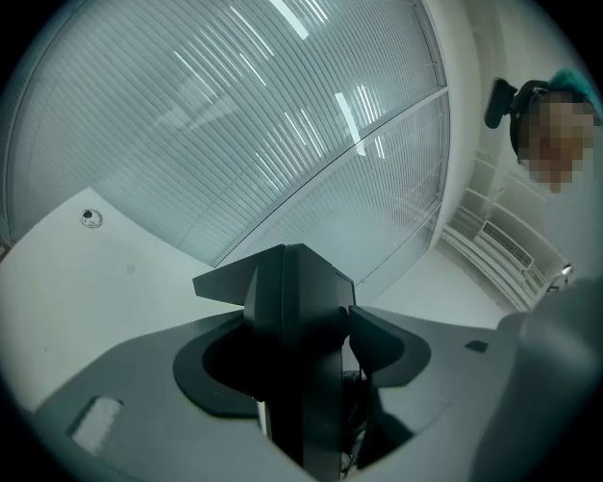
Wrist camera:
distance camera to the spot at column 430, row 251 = 2057 mm
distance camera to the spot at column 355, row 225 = 786 mm
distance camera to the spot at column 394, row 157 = 612 mm
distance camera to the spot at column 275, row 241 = 620 mm
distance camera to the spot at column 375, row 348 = 74 mm
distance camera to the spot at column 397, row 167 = 664 mm
